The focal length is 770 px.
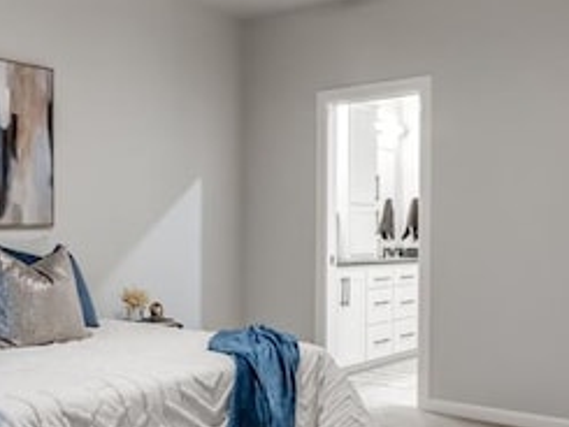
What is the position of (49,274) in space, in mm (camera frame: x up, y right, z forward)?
(-262, -989, 3237)

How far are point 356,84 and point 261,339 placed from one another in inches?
106

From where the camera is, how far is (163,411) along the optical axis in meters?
2.38

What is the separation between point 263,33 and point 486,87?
1830 millimetres

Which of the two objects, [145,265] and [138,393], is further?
[145,265]

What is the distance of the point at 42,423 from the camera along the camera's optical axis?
80.4 inches

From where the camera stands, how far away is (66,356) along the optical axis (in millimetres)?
2803

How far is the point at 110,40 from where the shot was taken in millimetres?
4754

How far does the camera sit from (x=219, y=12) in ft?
18.2

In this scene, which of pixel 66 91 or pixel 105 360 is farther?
pixel 66 91

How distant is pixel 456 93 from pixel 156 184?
2.00 m

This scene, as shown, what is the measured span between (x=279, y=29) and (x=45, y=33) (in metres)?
1.82

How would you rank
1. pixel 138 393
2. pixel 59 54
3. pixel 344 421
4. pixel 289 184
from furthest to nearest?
pixel 289 184 → pixel 59 54 → pixel 344 421 → pixel 138 393

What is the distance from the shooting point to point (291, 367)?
2856 mm

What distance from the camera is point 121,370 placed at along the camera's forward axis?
247 cm

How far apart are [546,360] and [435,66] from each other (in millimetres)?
1906

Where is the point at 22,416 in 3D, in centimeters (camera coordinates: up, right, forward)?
(-53, -69, 200)

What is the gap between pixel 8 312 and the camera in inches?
121

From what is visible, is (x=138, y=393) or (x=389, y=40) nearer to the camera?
(x=138, y=393)

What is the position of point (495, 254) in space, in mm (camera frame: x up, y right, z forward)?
(-245, 1258, 4529)

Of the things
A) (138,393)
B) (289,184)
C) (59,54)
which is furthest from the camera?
(289,184)

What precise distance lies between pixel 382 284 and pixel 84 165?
2720mm

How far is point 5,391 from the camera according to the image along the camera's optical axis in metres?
2.16
